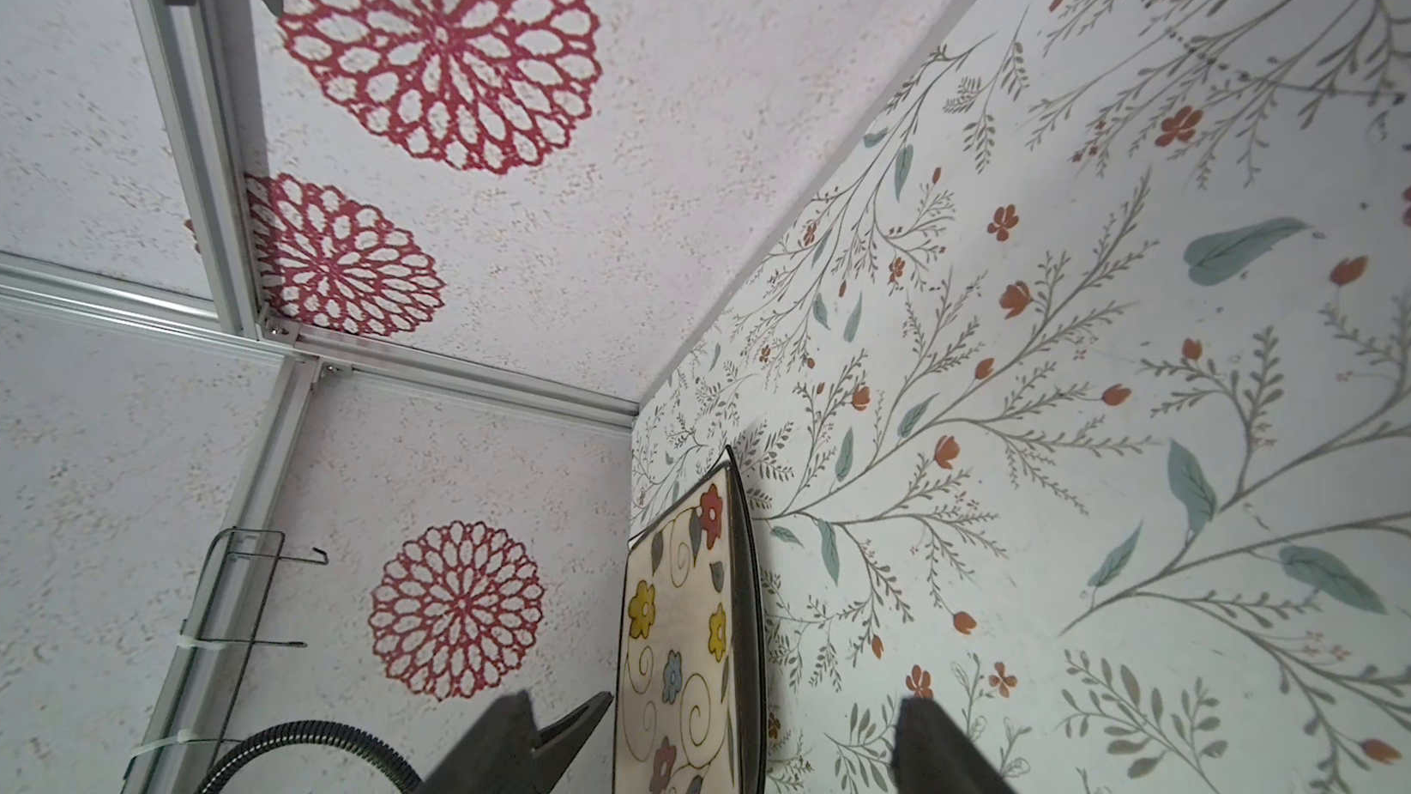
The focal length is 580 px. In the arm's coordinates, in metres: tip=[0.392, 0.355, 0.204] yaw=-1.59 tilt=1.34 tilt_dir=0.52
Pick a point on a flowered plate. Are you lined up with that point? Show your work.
Flowered plate: pixel (690, 736)
Spot straight below the gripper: (1285, 739)
Error right in the image ≈ -0.319 m
Error up in the image ≈ 0.010 m
Image right, in the arm's axes = (cos(yaw), sin(yaw)) = (cos(-1.59), sin(-1.59)) = (-0.019, -1.000)
Image up, in the arm's axes = (-sin(yaw), cos(yaw)) = (1.000, -0.019)
Move = error right × image right + error up × image up = -0.319 × (-0.019, -1.000) + 0.010 × (1.000, -0.019) = (0.016, 0.319) m
Target = tip + move = (0.392, 0.355) + (0.016, 0.319) = (0.408, 0.674) m
Distance to move = √(0.016² + 0.319²) = 0.319 m
Lined up (within 0.02 m)? 0.319 ≥ 0.02, so no
